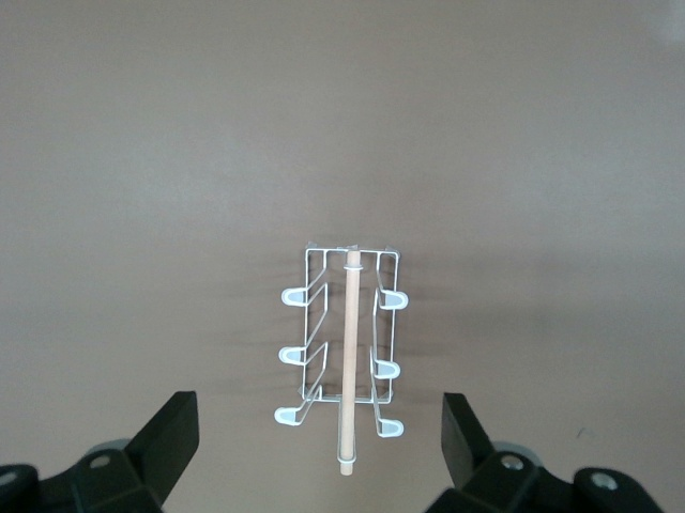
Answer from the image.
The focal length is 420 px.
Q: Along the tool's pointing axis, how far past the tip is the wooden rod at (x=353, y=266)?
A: Around 0.269 metres.
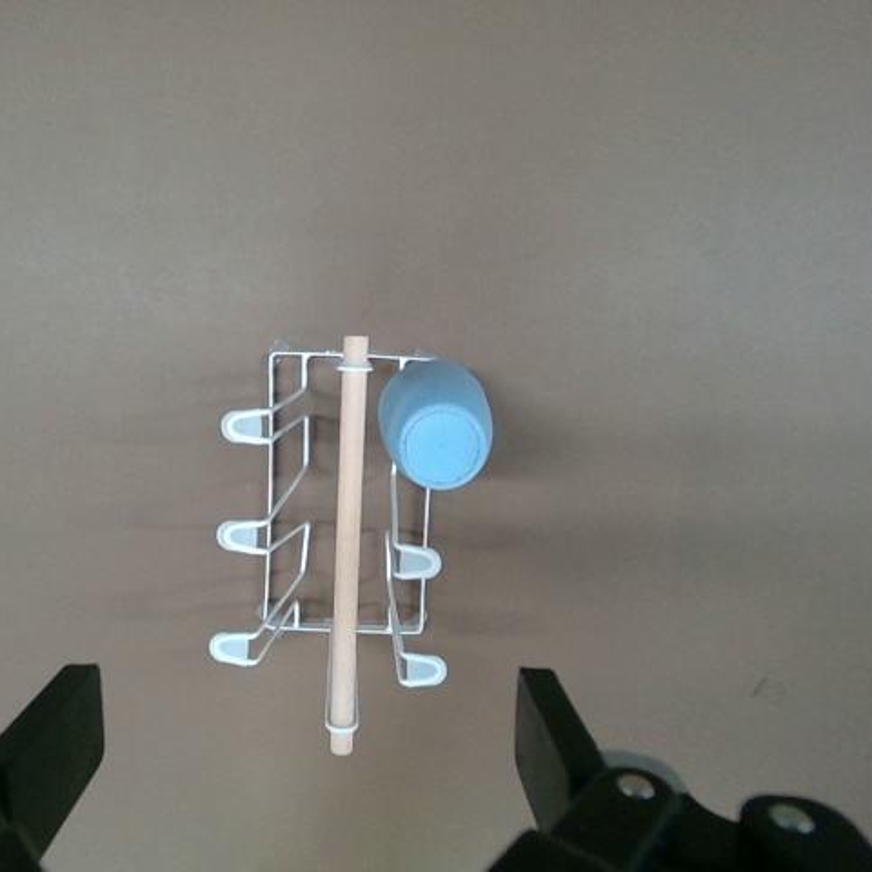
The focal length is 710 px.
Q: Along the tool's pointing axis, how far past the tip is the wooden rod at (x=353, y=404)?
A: Around 0.234 metres.
